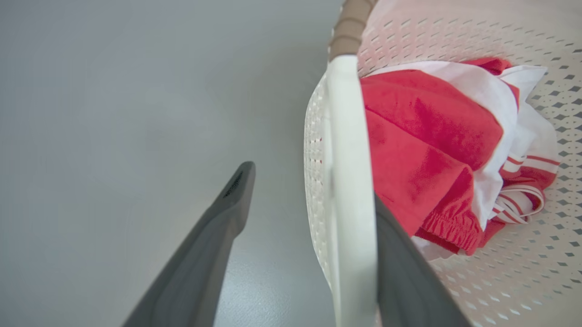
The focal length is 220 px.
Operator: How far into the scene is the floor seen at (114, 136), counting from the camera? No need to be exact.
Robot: Around 20 centimeters.
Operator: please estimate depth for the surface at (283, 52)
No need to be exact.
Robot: Around 21 centimeters.
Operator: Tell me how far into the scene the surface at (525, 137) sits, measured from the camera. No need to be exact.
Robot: I'd estimate 19 centimeters.
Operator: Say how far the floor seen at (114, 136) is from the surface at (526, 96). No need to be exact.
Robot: Roughly 38 centimeters.
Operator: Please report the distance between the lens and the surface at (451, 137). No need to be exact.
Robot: Roughly 15 centimeters.
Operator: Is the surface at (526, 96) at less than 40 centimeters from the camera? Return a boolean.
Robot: True
